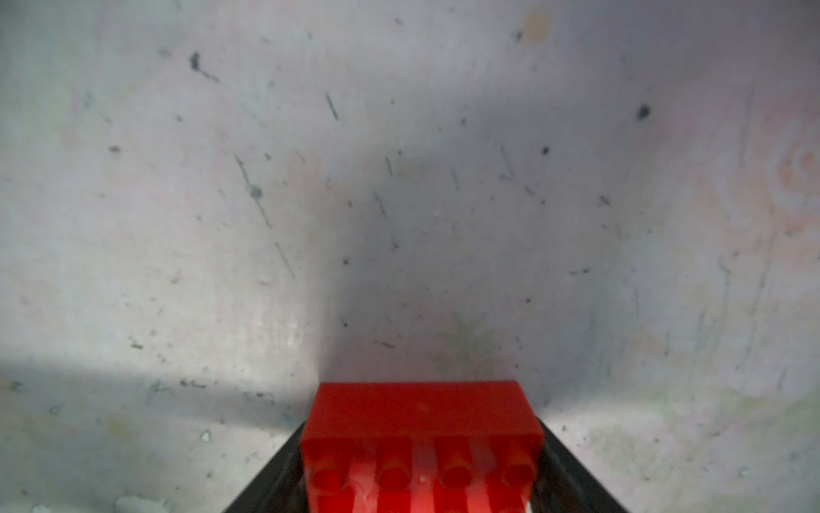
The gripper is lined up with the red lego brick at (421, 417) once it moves 0.2 centimeters to the right and 1.9 centimeters up.
